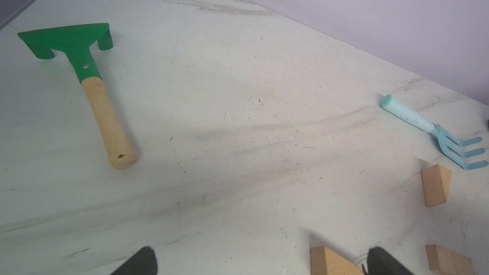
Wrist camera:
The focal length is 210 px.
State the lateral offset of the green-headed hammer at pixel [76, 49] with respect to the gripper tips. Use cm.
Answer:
left 18.7
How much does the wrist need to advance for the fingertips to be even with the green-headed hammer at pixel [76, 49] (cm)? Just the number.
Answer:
16.6
